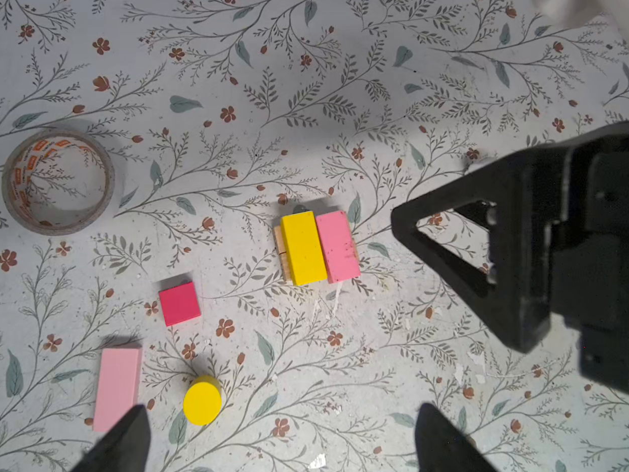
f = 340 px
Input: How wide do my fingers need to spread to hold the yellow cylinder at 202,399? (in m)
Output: about 0.030 m
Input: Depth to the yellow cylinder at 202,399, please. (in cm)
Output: about 27.3 cm
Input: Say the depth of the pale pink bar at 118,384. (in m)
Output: about 0.279 m
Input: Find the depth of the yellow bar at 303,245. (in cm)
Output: about 31.0 cm
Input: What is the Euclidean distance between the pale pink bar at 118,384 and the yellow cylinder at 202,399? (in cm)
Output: about 7.1 cm
